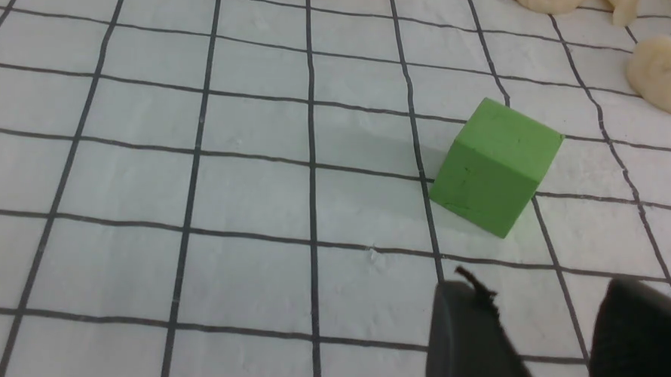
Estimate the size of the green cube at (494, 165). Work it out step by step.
Real size ≈ 4.6 cm
Edge pixels: (466, 218), (522, 114)
Apparent size = √((522 - 466)² + (218 - 114)²) = 118 px
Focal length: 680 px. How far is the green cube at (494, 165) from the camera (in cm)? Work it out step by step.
Depth = focal length × real size / apparent size = 680 × 4.6 / 118 = 26.5 cm
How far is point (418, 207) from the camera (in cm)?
27.4
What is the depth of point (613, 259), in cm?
27.0
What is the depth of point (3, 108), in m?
0.276
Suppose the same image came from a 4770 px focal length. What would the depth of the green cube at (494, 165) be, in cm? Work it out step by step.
Depth = focal length × real size / apparent size = 4770 × 4.6 / 118 = 185.9 cm
